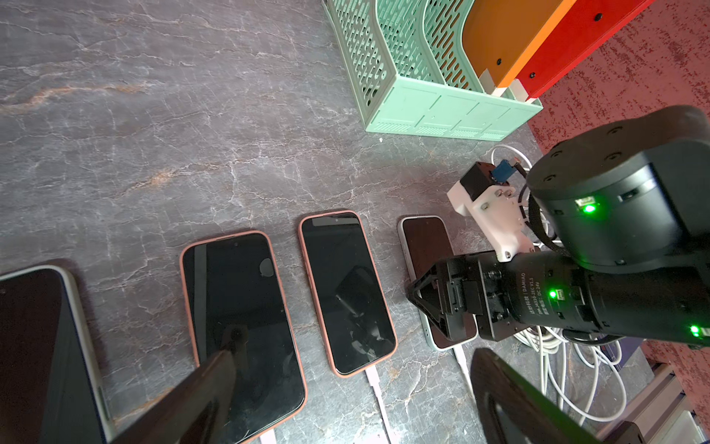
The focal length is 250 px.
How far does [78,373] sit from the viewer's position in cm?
16.2

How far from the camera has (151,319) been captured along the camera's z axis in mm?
193

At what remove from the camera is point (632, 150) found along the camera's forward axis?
11.8 centimetres

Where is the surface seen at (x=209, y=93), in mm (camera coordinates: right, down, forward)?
(-164, -137, 287)

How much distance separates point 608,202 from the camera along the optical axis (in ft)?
0.405

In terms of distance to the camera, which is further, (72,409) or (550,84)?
(550,84)

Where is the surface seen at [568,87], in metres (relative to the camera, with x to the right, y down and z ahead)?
(0.510, -0.292, 0.586)

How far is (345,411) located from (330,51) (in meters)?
0.454

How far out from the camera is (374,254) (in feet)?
0.972

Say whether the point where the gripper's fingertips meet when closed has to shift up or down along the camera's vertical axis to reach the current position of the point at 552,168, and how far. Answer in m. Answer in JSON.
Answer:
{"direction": "up", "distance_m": 0.080}

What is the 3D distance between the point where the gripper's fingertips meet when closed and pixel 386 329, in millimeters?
178

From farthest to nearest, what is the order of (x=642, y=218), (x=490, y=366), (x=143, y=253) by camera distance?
1. (x=143, y=253)
2. (x=642, y=218)
3. (x=490, y=366)

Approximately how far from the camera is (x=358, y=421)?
0.224m

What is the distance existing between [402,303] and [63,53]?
41.4cm

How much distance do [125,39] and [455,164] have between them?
1.513 feet

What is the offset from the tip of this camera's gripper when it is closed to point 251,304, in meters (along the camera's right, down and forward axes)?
(-0.089, 0.019, 0.124)

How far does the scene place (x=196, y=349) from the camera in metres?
0.191

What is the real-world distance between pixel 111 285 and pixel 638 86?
858 mm

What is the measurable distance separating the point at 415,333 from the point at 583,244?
18.4 cm

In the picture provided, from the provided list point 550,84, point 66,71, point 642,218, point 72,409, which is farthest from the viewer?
point 550,84

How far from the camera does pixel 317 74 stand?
1.215ft

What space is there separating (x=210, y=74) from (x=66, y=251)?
0.720ft

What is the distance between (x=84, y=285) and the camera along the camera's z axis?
0.185m

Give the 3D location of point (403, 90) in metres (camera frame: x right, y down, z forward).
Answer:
(0.064, -0.152, 0.312)

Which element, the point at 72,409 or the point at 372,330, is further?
the point at 372,330

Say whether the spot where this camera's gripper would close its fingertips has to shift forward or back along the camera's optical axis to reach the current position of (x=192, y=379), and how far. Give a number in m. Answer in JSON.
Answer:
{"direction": "back", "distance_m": 0.018}
